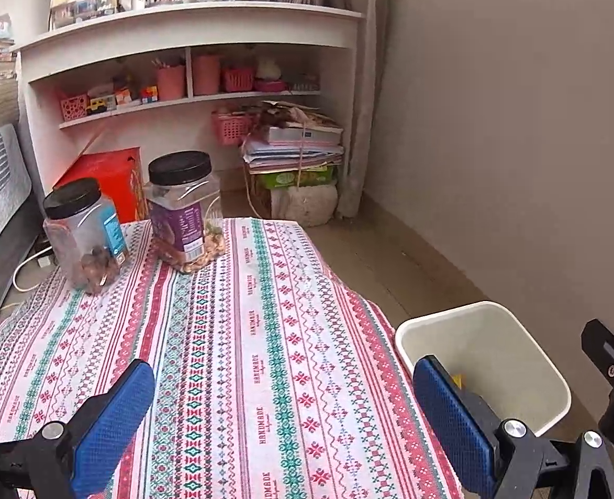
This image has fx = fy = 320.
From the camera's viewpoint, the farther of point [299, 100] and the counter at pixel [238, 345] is point [299, 100].
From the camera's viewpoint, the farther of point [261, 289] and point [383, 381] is point [261, 289].
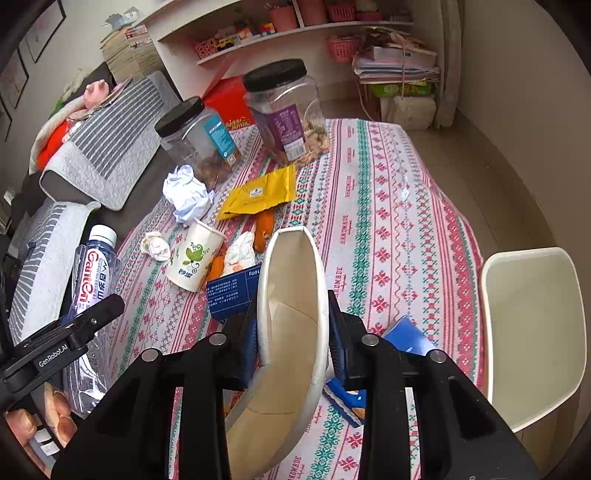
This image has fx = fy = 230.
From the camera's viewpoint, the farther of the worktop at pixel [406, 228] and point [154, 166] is point [154, 166].
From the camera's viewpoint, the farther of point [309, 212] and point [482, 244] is point [482, 244].
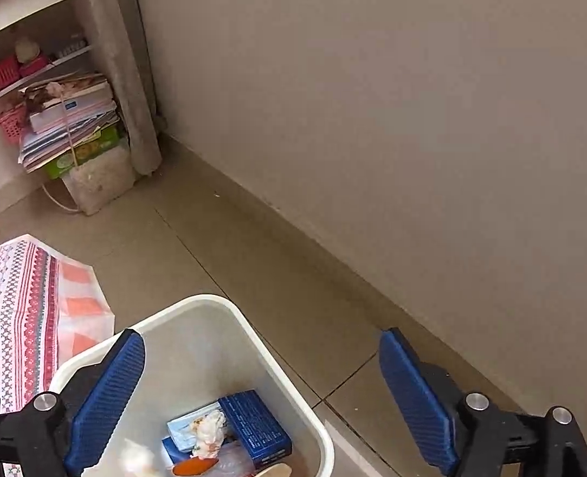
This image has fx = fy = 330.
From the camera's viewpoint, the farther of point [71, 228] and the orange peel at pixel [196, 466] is point [71, 228].
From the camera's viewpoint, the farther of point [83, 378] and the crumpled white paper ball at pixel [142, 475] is the crumpled white paper ball at pixel [142, 475].
